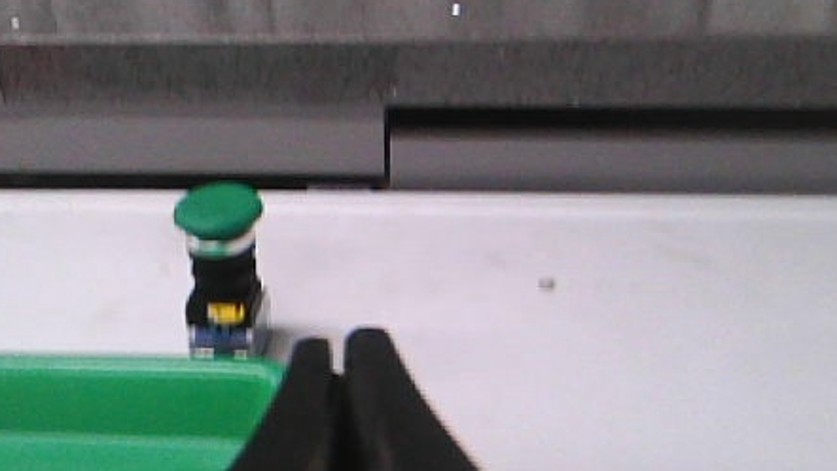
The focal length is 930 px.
Tell me whether the green button is left or right of the end effector.
left
How far does the hand have to reach forward to get level with the green button?
257 millimetres
